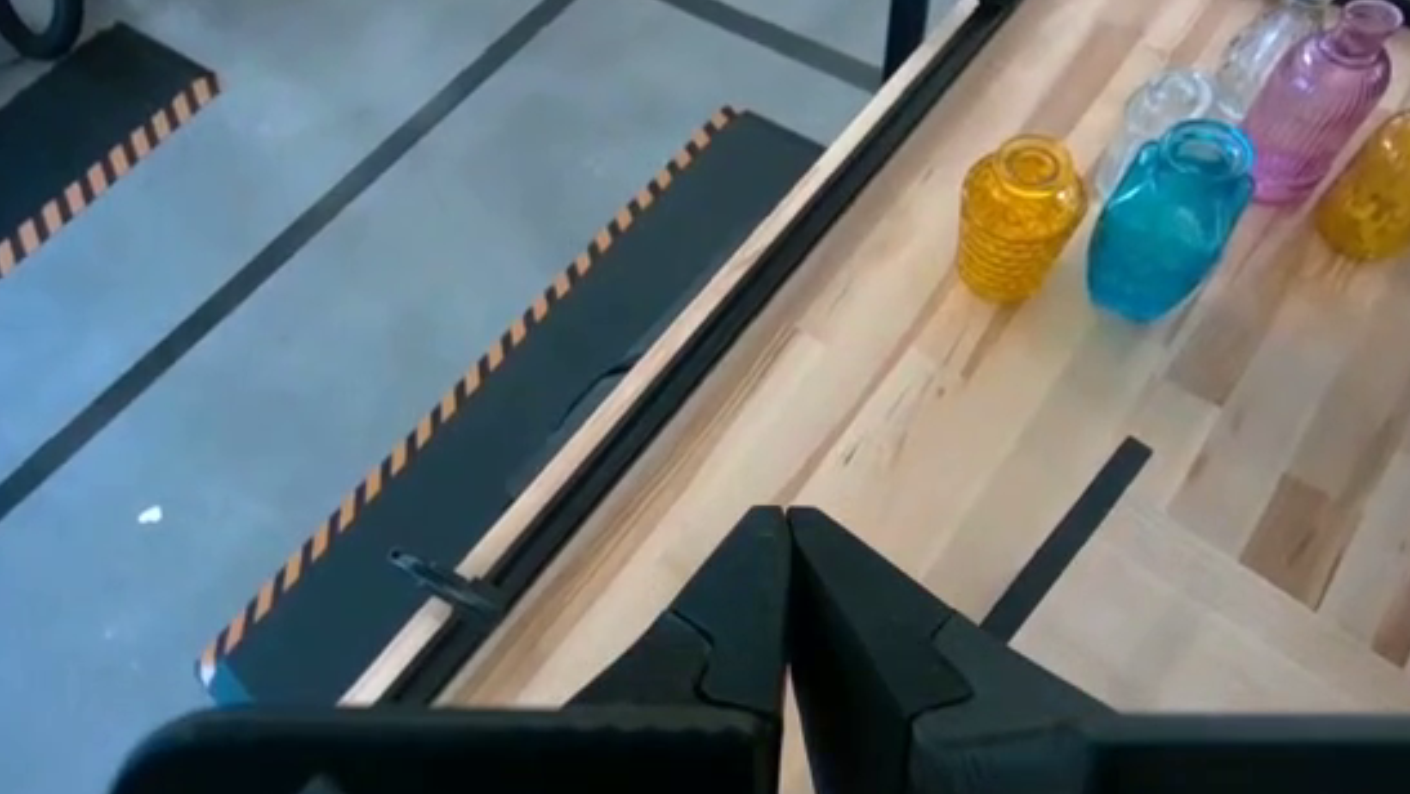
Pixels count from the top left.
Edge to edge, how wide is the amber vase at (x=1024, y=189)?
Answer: Roughly 2.6 inches.
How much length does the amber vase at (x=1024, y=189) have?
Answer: It comes to about 4.0 inches.
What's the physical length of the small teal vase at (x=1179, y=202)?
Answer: Probably 4.8 inches.
